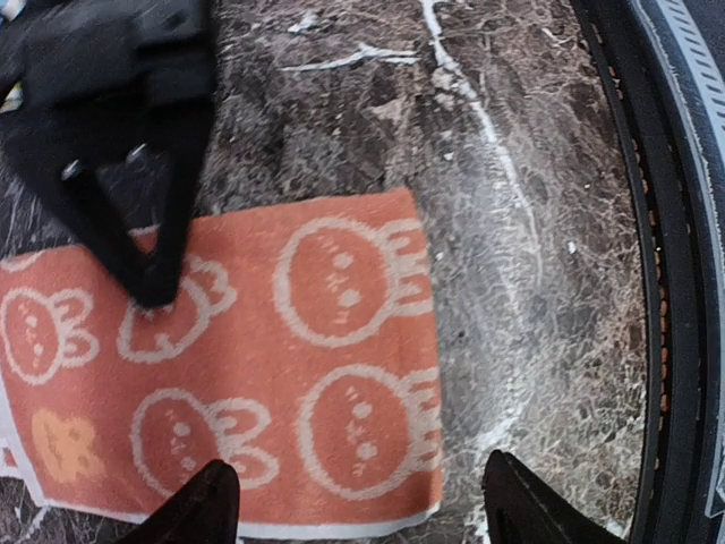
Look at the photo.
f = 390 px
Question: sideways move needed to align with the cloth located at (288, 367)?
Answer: 0.027 meters to the left.

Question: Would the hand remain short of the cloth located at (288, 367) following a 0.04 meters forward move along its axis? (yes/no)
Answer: Yes.

